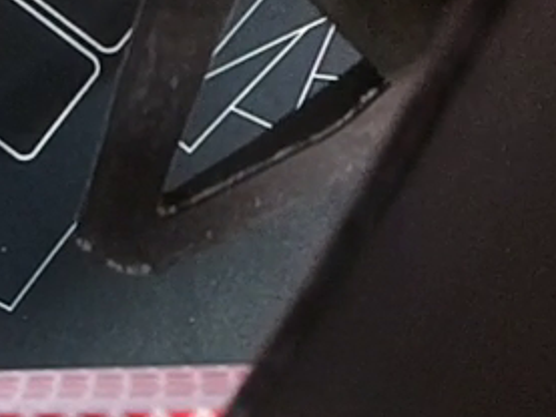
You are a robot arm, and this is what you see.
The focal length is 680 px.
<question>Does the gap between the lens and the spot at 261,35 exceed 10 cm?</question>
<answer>Yes.</answer>
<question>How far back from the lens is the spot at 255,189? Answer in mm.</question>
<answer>Approximately 116 mm.</answer>
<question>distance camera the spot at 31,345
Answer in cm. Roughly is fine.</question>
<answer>It's 18 cm away.</answer>
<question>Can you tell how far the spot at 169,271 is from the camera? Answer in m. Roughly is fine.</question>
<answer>Estimated at 0.18 m.</answer>
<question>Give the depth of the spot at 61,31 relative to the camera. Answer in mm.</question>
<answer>The depth is 164 mm.</answer>
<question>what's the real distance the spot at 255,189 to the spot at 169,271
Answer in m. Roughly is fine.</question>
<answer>Around 0.07 m, point to point.</answer>
